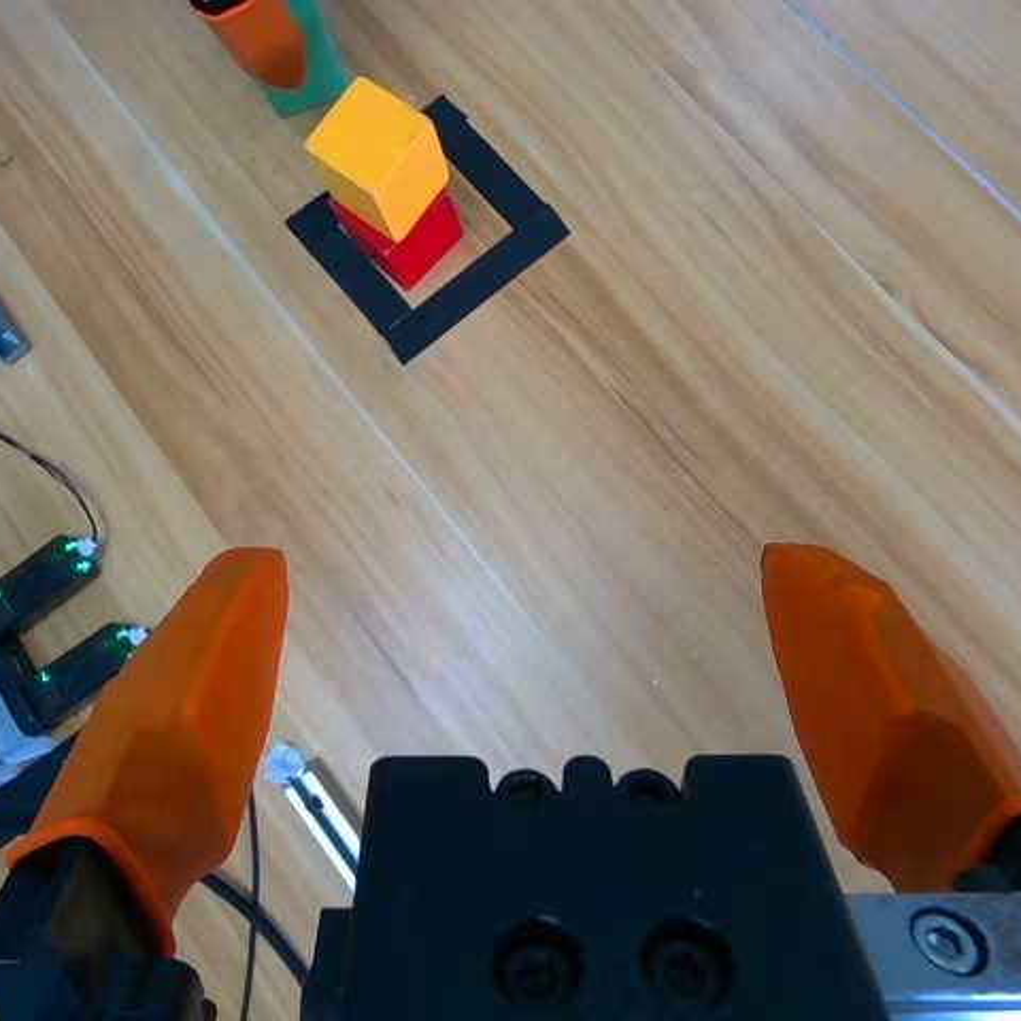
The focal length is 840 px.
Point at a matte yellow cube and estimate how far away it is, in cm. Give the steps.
Pixel: (377, 149)
Opposite edges: (328, 116), (433, 199)
Apparent span = √((433 - 328)² + (199 - 116)²) = 134 px
Actual span ≈ 5.2 cm
Depth = focal length · actual span / apparent span = 840 · 5.2 / 134 = 32.6 cm
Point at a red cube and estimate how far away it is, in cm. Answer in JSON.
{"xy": [411, 256], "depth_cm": 38.2}
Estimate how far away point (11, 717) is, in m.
0.378
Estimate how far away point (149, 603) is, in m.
0.398
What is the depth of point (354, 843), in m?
0.362
